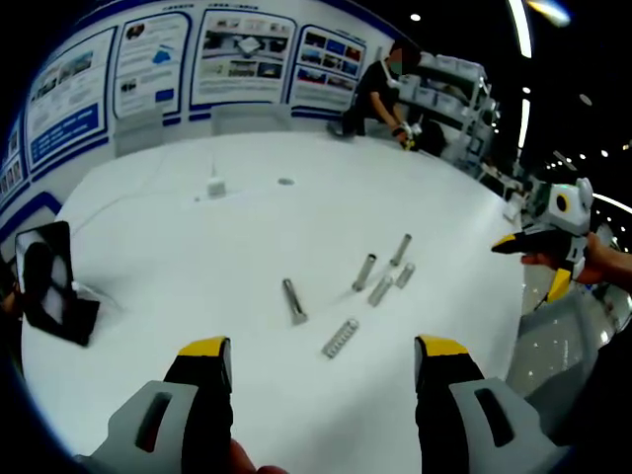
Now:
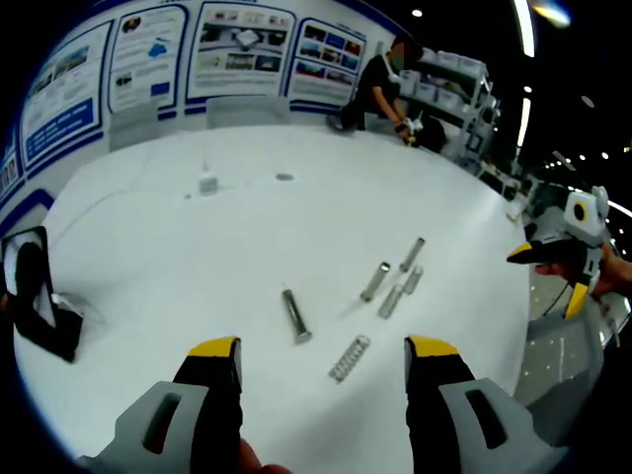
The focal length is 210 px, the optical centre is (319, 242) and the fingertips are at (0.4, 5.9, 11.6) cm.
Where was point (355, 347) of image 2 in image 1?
[345, 328]
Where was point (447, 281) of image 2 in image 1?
[438, 277]
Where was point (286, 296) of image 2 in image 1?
[286, 284]
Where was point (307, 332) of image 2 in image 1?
[303, 314]
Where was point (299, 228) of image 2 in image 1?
[299, 228]
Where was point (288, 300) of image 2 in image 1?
[287, 288]
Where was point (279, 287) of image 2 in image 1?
[280, 278]
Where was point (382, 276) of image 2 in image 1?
[370, 267]
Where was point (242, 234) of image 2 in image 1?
[247, 233]
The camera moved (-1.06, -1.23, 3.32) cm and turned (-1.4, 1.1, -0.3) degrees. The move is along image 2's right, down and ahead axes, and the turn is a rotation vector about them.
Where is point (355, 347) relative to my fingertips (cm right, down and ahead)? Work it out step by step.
Same point in image 1: (345, 328)
Lens distortion: too large to triangulate
Depth ≈ 19.0 cm
Right of the camera ≈ 3.6 cm
Down from the camera ≈ 10.5 cm
Offset = (right, down, depth) - fingertips = (3.6, 10.5, 19.0) - (0.4, 5.9, 11.6) = (3.2, 4.6, 7.4) cm
Between the fingers? no
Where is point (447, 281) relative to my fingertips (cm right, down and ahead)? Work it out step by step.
Same point in image 1: (438, 277)
Lens distortion: too large to triangulate
Depth ≈ 29.1 cm
Right of the camera ≈ 20.8 cm
Down from the camera ≈ 6.5 cm
Offset = (right, down, depth) - fingertips = (20.8, 6.5, 29.1) - (0.4, 5.9, 11.6) = (20.4, 0.6, 17.5) cm
Between the fingers? no
